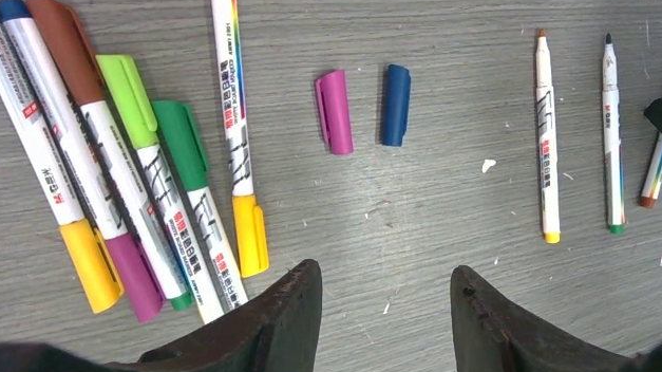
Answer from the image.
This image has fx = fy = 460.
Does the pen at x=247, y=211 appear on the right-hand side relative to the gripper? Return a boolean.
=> False
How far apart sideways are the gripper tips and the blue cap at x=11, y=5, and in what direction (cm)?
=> 14.3 to the left
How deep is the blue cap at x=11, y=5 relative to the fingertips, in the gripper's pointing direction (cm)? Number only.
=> 9.0
